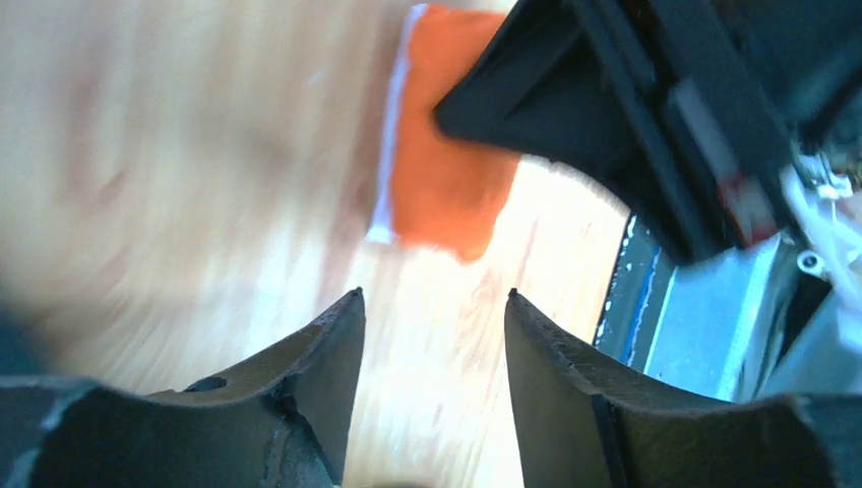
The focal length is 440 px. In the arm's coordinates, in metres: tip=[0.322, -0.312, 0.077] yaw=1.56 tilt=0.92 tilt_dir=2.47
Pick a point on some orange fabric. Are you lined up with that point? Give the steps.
Orange fabric: pixel (453, 175)
Spot straight below the gripper: (340, 260)
Gap right in the image ≈ 0.033 m
Gap up in the image ≈ 0.039 m
Image right, in the arm's axes = (cos(yaw), sin(yaw)) = (cos(1.56), sin(1.56)) = (0.011, 1.000)
Image up, in the arm's axes = (-sin(yaw), cos(yaw)) = (-1.000, 0.011)
Move = gap right * image right + gap up * image up = 0.033 * (0.011, 1.000) + 0.039 * (-1.000, 0.011) = (-0.039, 0.033) m
Goal = tip + move = (0.322, -0.312) + (-0.039, 0.033) = (0.283, -0.279) m
Length of the move = sqrt((-0.039)^2 + 0.033^2) = 0.051 m
Lined up (within 0.02 m)? 0.051 >= 0.02, so no
